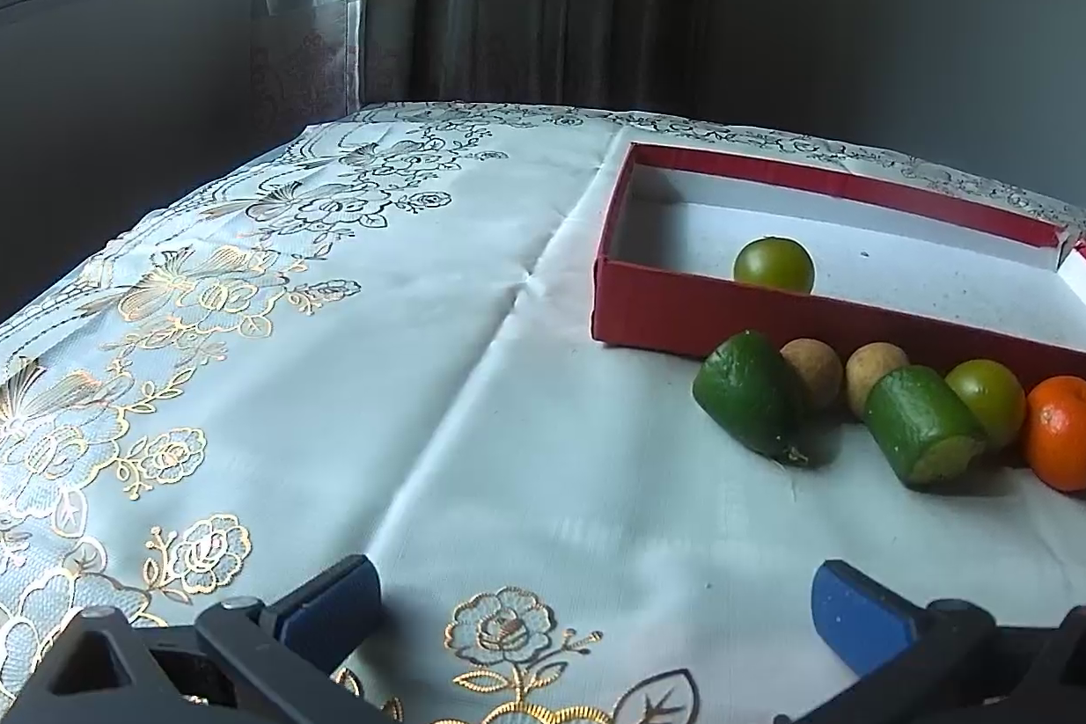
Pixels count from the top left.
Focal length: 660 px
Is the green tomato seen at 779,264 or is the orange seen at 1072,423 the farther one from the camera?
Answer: Of the pair the green tomato seen at 779,264 and the orange seen at 1072,423, the one farther out is the green tomato.
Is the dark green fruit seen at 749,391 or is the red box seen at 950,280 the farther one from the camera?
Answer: Of the pair the dark green fruit seen at 749,391 and the red box seen at 950,280, the one farther out is the red box.
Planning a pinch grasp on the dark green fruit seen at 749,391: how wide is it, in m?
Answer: A gripper closing on the dark green fruit seen at 749,391 needs an opening of about 0.036 m.
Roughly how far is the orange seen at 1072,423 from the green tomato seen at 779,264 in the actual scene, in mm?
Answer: The vector from the orange seen at 1072,423 to the green tomato seen at 779,264 has a length of 131 mm.
